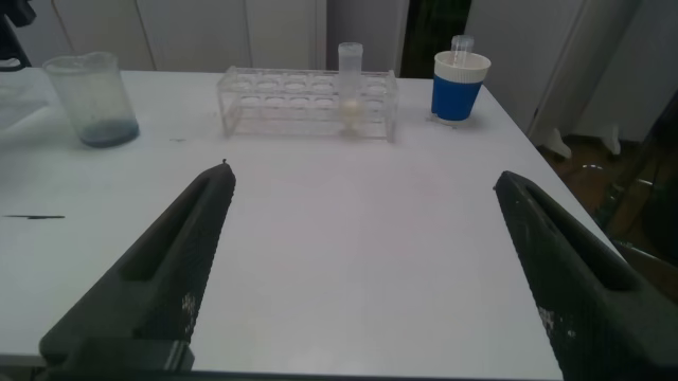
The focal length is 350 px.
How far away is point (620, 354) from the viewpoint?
0.210ft

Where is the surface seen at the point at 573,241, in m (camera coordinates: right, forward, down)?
(0.061, 0.088, 0.012)

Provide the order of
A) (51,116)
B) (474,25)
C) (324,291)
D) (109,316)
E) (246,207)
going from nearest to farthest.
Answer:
(109,316)
(324,291)
(246,207)
(51,116)
(474,25)

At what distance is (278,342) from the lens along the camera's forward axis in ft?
0.851

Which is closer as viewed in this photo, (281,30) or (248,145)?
(248,145)

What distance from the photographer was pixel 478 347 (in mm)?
258

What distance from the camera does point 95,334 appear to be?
6.4 cm

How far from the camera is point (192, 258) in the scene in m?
0.091

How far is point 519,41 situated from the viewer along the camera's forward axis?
140.6 centimetres

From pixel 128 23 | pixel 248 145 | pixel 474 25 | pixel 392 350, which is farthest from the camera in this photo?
pixel 474 25

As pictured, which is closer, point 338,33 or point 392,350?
point 392,350

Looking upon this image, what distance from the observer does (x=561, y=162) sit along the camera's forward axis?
1.693m

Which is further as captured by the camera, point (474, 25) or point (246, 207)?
point (474, 25)

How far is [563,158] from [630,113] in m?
0.415

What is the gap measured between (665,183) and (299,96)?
150.8 cm

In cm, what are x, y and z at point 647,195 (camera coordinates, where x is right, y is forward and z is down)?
(131.6, 143.6, 0.6)

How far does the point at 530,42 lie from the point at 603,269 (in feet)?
5.372

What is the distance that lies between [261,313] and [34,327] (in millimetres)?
174

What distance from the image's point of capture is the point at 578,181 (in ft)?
5.197

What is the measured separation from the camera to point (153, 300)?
0.073 meters

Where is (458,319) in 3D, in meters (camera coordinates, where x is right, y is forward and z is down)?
(0.098, 0.276, 0.101)

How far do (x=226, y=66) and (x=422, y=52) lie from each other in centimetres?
182.9

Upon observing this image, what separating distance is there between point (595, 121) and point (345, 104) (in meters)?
1.897
